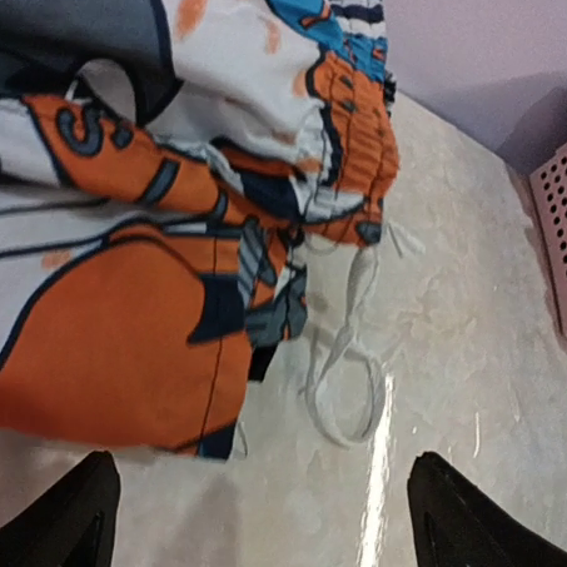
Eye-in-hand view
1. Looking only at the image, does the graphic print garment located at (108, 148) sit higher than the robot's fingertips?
yes
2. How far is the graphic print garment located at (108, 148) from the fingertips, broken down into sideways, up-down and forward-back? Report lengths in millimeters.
left: 40 mm, up: 70 mm, forward: 43 mm
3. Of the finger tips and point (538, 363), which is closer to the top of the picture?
point (538, 363)
